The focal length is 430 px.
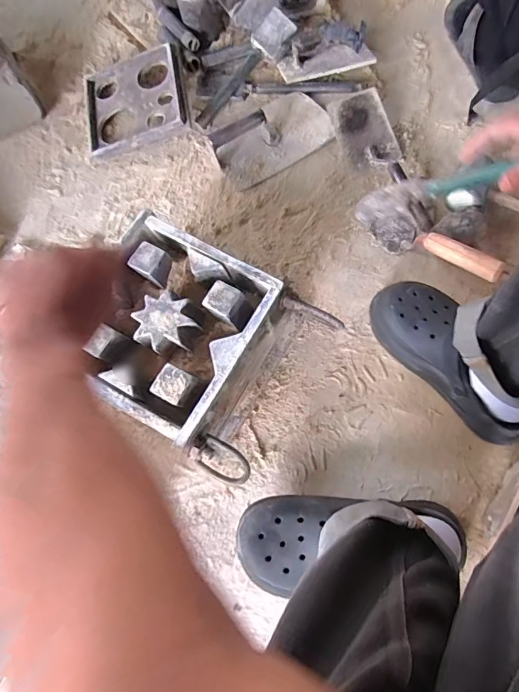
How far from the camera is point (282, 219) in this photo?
2.338 feet

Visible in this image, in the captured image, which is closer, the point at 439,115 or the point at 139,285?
the point at 139,285

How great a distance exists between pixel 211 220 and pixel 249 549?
19.89 inches

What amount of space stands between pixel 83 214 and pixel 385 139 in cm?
54.9

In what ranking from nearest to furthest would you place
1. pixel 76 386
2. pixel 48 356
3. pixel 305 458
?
pixel 76 386, pixel 48 356, pixel 305 458

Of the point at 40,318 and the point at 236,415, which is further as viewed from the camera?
the point at 236,415

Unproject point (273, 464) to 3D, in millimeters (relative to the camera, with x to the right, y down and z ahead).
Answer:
(26, 164, 618)

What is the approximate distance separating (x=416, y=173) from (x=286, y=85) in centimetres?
29.5

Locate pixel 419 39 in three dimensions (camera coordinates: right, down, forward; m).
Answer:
(0.327, -0.624, 0.783)

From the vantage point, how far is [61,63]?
87.1 centimetres

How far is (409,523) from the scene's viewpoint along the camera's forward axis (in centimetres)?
41.4

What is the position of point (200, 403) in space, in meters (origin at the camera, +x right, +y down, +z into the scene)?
(-0.062, 0.064, 0.522)

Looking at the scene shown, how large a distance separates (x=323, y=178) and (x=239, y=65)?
11.72 inches

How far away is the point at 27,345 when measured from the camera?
297 mm

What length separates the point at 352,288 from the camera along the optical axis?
665 mm

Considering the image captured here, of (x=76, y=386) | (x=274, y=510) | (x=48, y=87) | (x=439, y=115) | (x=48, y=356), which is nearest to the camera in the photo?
(x=76, y=386)

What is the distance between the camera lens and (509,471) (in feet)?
1.788

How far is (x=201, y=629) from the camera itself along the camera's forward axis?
0.129m

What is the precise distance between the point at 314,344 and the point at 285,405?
10.1 centimetres

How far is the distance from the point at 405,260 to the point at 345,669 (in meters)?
0.560

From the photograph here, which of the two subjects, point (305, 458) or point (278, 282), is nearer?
point (278, 282)

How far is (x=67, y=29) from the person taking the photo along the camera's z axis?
89.1 cm

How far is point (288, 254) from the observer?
69.7cm
